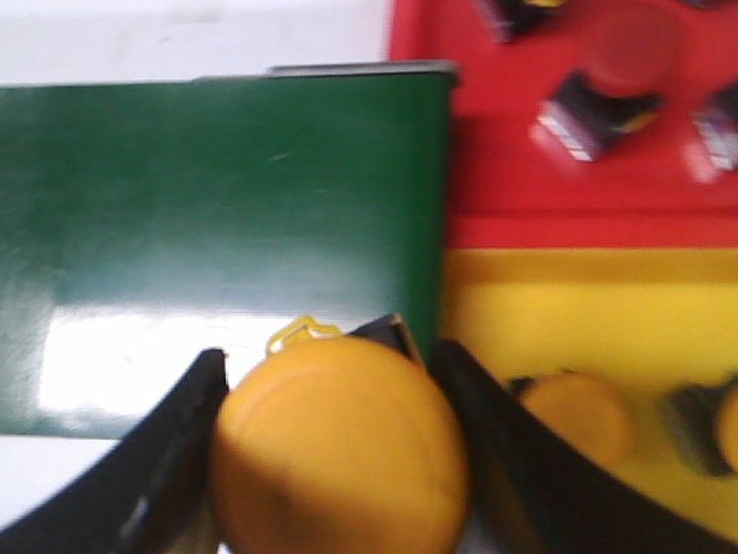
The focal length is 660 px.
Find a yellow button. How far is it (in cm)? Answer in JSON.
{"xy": [338, 447], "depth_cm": 8.9}
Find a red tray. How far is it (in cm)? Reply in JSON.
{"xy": [520, 194], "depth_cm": 32.0}
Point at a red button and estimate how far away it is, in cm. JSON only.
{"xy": [633, 46], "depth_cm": 25.2}
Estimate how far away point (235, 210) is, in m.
0.272
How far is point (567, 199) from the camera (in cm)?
31.6
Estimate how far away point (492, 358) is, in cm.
30.7
